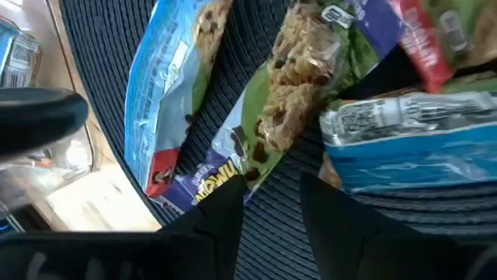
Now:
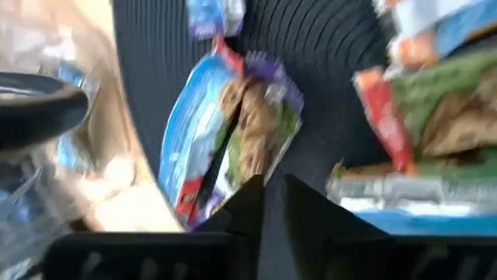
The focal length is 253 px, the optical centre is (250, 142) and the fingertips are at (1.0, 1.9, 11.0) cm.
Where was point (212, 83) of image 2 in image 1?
[183, 12]
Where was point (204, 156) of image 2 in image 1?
[179, 120]
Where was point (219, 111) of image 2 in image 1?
[194, 50]
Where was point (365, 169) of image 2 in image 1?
[378, 95]
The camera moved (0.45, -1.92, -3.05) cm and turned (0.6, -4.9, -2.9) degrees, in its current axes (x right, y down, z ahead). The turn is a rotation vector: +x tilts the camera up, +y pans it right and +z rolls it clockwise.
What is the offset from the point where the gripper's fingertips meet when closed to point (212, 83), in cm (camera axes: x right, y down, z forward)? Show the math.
Same point in image 1: (183, 12)
Lens distortion: small
Without the rotation = (183, 12) rotated by (-0.6, 4.9, 2.9) degrees = (212, 15)
Shift in y = 15 - 83 = -68 px
Pixels from centre = 15 - 142 = -127 px
Depth = (focal length · move down - pixels from centre · move ahead) / shift = (253 · (-1.92) - (-127) · (-3.05)) / (-68) = (-485.76 - 387.35) / (-68) = -873.11 / (-68) = 12.8 cm
Right of the camera = (x - centre x) · depth / focal length = (212 - 250) · 12.8 / 253 = -1.9 cm
Down from the camera = (y - centre y) · depth / focal length = (83 - 142) · 12.8 / 253 = -3.0 cm
From the fingertips = (right, down, depth) - fingertips = (-1.9, -3.0, 12.8) - (1.0, 1.9, 11.0) = (-2.9, -4.9, 1.8) cm
Between the fingers? no
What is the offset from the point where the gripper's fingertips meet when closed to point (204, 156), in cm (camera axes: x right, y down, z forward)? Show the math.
Same point in image 1: (179, 120)
Lens distortion: small
Without the rotation = (179, 120) rotated by (-0.6, 4.9, 2.9) degrees = (203, 120)
Shift in y = 120 - 156 = -36 px
Pixels from centre = 120 - 142 = -22 px
Depth = (focal length · move down - pixels from centre · move ahead) / shift = (253 · (-1.92) - (-22) · (-3.05)) / (-36) = (-485.76 - 67.1) / (-36) = -552.86 / (-36) = 15.4 cm
Right of the camera = (x - centre x) · depth / focal length = (204 - 250) · 15.4 / 253 = -2.8 cm
Down from the camera = (y - centre y) · depth / focal length = (156 - 142) · 15.4 / 253 = 0.9 cm
From the fingertips = (right, down, depth) - fingertips = (-2.8, 0.9, 15.4) - (1.0, 1.9, 11.0) = (-3.8, -1.0, 4.4) cm
Between the fingers? no
